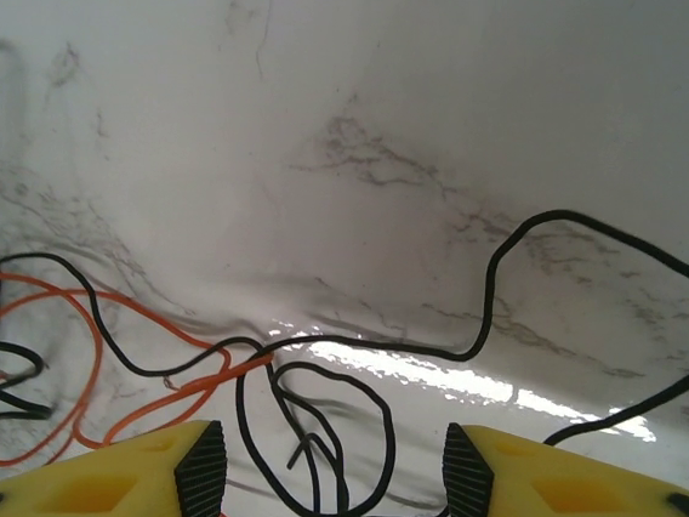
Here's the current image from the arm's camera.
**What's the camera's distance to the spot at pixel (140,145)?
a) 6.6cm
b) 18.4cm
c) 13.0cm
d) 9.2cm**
c

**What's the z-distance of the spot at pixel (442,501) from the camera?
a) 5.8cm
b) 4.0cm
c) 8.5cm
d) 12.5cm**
d

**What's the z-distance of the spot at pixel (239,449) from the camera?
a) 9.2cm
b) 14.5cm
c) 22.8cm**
b

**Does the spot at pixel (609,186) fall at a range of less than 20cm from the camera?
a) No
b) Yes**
b

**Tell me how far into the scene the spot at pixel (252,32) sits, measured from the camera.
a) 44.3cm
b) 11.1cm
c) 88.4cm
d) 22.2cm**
b

